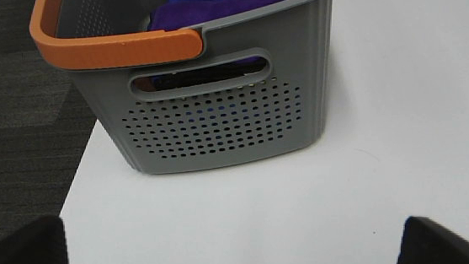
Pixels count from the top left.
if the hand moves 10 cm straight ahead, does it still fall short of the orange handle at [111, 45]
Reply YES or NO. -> YES
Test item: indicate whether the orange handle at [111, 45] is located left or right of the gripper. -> Left
